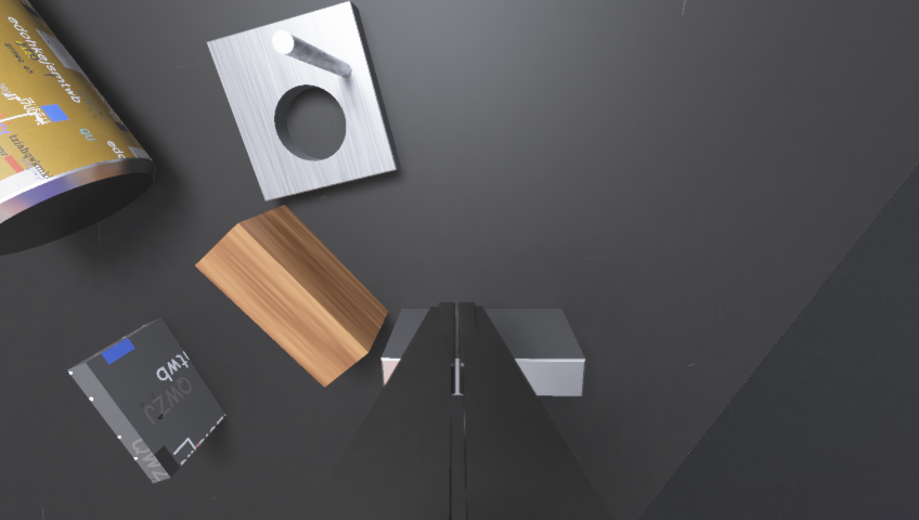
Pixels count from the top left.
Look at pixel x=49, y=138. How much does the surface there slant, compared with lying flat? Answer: 58°
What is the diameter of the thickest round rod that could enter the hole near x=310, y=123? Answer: 3.3 centimeters
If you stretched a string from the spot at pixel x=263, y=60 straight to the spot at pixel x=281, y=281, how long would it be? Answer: 9.6 centimeters
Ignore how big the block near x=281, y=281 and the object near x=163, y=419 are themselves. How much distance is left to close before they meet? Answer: 7.2 centimeters
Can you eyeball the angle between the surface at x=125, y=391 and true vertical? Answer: 0°
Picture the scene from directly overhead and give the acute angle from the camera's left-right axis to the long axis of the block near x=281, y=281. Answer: 49°
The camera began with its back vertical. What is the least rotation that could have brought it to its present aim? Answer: 73°
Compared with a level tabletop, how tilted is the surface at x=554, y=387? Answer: 0°
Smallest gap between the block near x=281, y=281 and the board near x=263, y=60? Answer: 0.4 centimeters
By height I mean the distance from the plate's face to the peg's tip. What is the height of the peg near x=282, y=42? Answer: 6.1 centimeters
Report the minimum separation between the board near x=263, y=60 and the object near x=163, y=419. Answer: 10.0 centimeters
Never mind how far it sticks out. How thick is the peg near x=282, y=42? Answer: 0.6 centimeters
